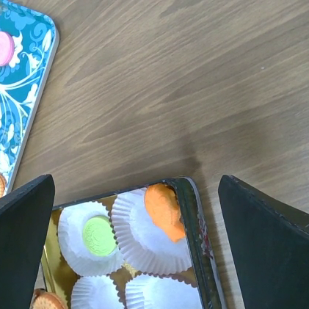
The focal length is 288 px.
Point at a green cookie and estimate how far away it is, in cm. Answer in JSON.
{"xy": [99, 236], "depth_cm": 30.5}
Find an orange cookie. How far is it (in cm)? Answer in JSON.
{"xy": [163, 212], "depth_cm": 24.8}
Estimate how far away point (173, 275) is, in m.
0.262
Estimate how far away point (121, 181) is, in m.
0.305
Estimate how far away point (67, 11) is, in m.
0.325
